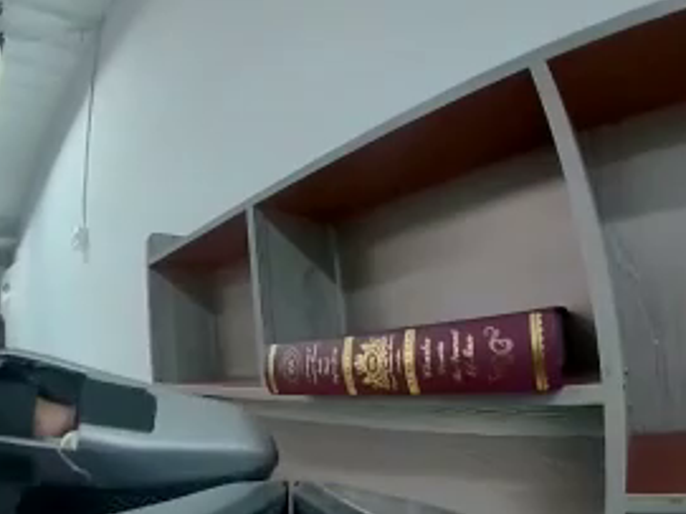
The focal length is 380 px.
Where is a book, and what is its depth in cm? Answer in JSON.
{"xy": [502, 353], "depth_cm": 19.6}
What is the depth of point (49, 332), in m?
2.046
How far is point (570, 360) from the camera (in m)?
0.301
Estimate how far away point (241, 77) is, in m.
0.697
